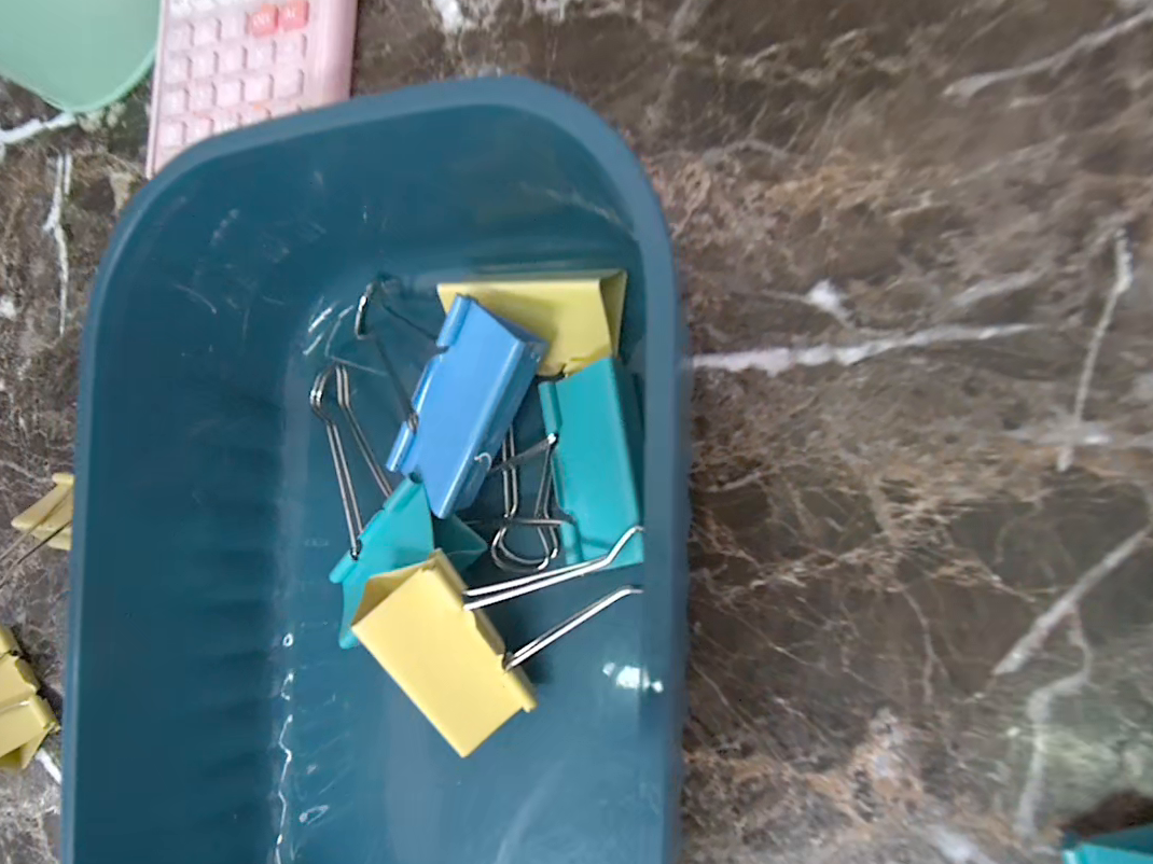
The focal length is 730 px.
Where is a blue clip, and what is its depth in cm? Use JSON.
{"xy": [466, 396], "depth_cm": 20.2}
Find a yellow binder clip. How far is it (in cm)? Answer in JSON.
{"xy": [422, 630], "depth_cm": 19.6}
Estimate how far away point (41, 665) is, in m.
0.301
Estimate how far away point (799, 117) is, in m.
0.193
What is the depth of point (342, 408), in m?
0.237
